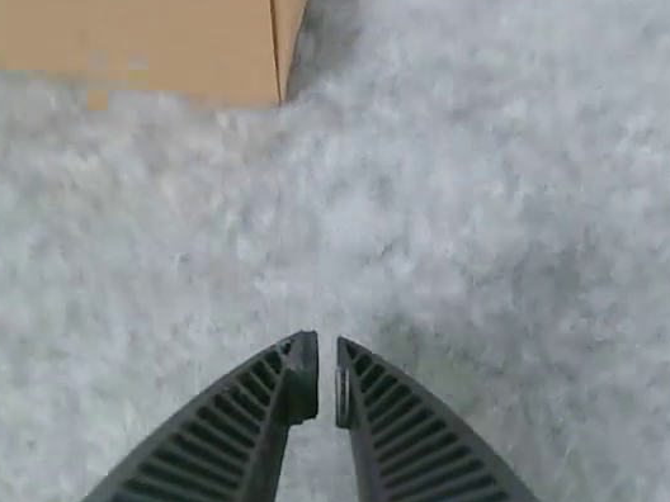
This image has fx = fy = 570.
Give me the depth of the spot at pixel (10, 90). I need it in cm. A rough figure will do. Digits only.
22
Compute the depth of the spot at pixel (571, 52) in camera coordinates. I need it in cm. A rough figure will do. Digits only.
24
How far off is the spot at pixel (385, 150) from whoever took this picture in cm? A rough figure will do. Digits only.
22
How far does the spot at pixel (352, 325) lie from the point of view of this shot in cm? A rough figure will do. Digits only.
19
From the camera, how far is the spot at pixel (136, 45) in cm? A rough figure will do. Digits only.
21
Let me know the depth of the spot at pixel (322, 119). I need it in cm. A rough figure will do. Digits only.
22
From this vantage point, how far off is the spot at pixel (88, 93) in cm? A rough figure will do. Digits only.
22
